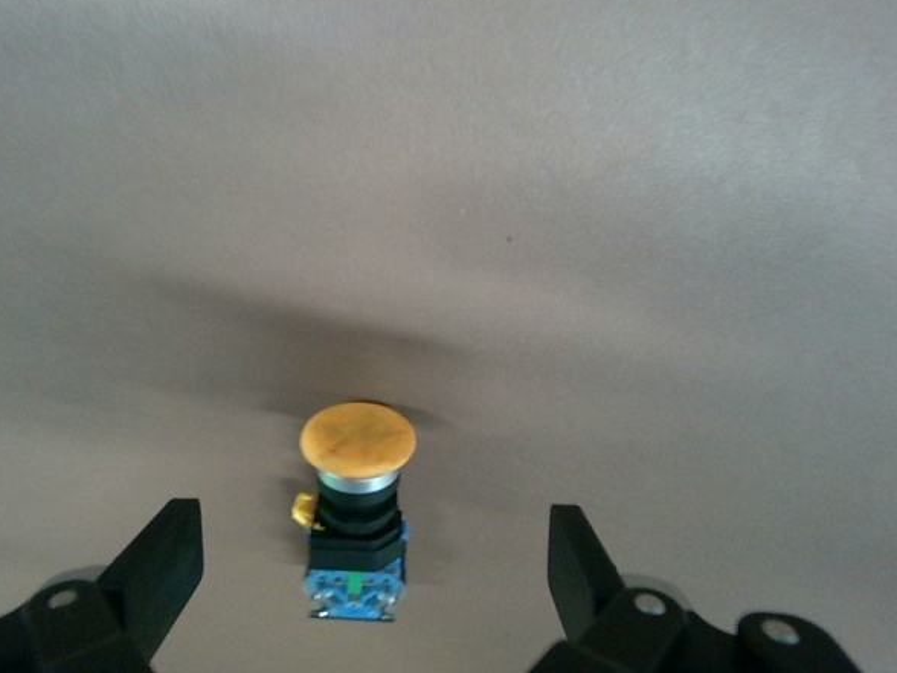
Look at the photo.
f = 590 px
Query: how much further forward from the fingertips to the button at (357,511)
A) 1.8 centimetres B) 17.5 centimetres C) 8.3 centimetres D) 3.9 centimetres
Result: D)
